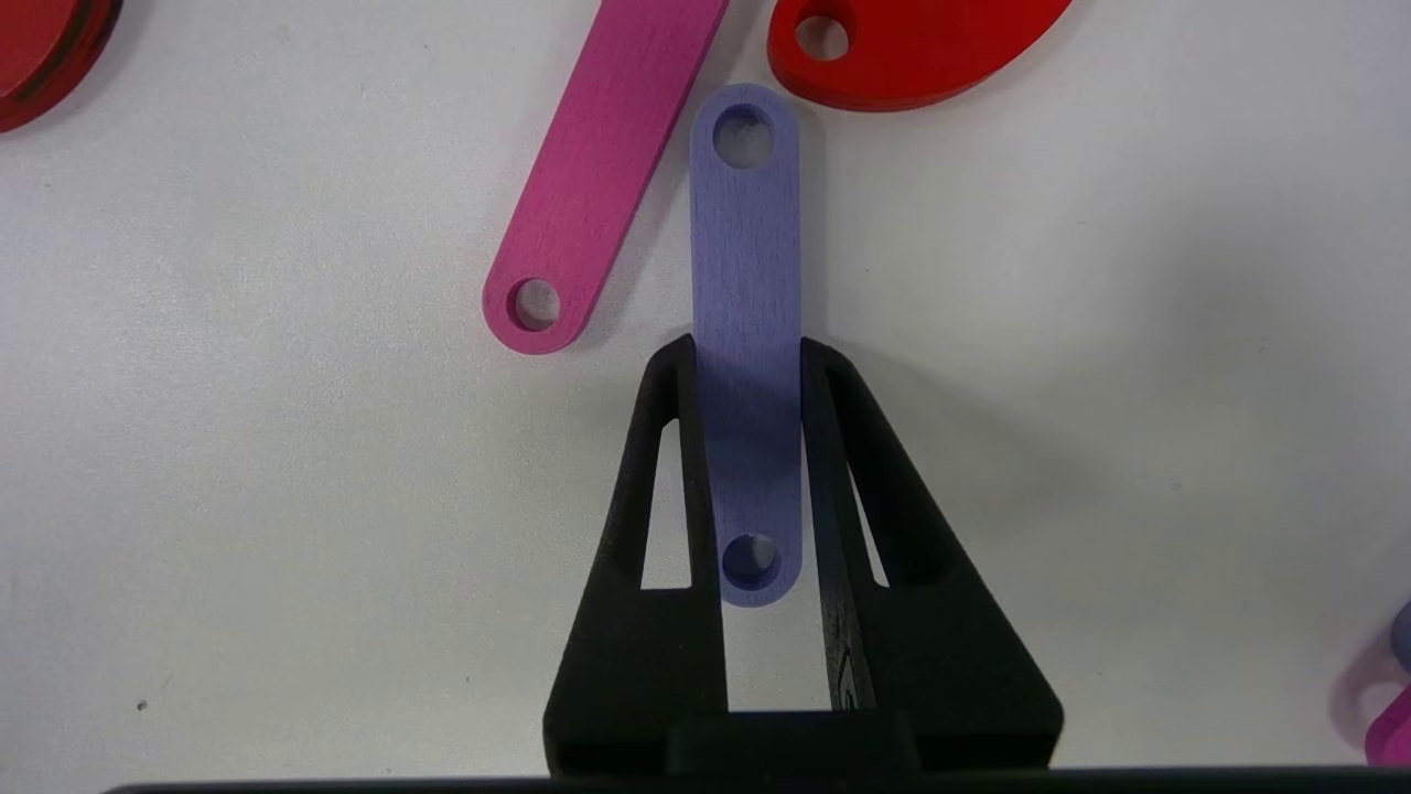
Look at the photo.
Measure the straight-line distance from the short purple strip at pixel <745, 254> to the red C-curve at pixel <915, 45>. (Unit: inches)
1.7 inches
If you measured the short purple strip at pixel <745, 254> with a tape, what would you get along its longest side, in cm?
8.6 centimetres
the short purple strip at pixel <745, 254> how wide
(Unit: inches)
0.7 inches
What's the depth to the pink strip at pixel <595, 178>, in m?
0.117 metres
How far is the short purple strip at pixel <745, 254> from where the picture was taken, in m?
0.112 metres
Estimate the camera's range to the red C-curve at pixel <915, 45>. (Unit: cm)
11.4 centimetres
